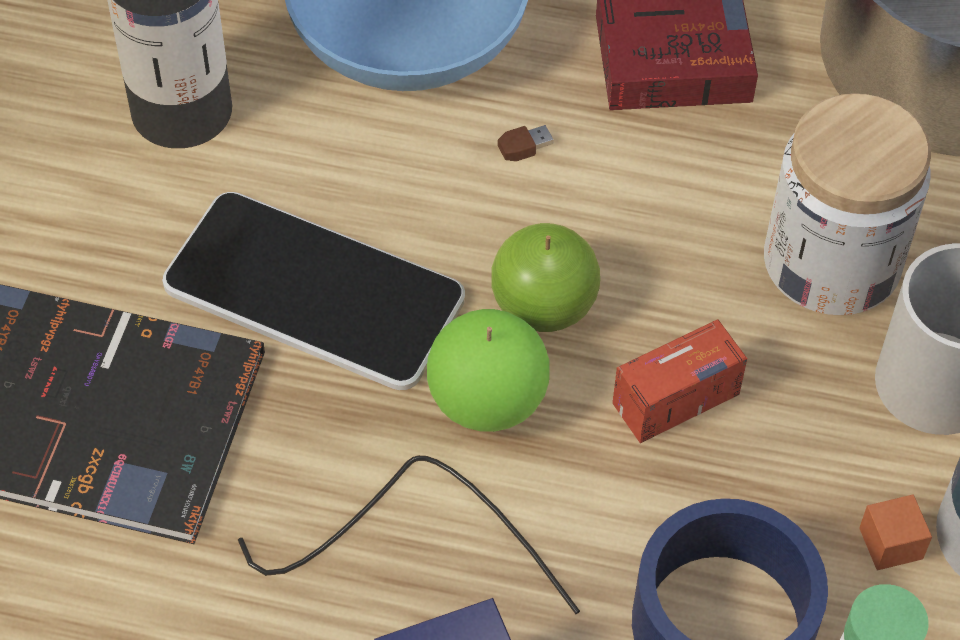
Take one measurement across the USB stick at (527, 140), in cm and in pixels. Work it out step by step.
Actual size: about 3.2 cm
Endpoints: (500, 150), (549, 133)
Size in pixels = sqrt((549 - 500)^2 + (150 - 133)^2) = 52 px
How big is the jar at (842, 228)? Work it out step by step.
Actual size: about 12.4 cm
Endpoints: (824, 313), (872, 96)
Size in pixels = sqrt((872 - 824)^2 + (313 - 96)^2) = 222 px
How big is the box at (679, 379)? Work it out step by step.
Actual size: about 7.3 cm
Endpoints: (618, 410), (741, 350)
Size in pixels = sqrt((741 - 618)^2 + (410 - 350)^2) = 137 px
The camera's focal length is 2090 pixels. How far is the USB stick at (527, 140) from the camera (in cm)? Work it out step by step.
Depth = focal length * actual size / size in pixels = 2090 * 3.2 / 52 = 128.6 cm
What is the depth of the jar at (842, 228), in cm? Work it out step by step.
Depth = focal length * actual size / size in pixels = 2090 * 12.4 / 222 = 116.7 cm
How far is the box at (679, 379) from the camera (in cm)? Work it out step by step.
Depth = focal length * actual size / size in pixels = 2090 * 7.3 / 137 = 111.4 cm
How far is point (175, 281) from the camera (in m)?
1.161
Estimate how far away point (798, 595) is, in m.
1.050
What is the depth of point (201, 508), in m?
1.079
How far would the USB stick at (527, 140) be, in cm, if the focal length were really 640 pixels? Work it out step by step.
Depth = focal length * actual size / size in pixels = 640 * 3.2 / 52 = 39.4 cm
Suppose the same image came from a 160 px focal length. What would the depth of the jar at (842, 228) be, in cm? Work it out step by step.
Depth = focal length * actual size / size in pixels = 160 * 12.4 / 222 = 8.9 cm
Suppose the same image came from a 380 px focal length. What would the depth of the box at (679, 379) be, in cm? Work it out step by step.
Depth = focal length * actual size / size in pixels = 380 * 7.3 / 137 = 20.2 cm
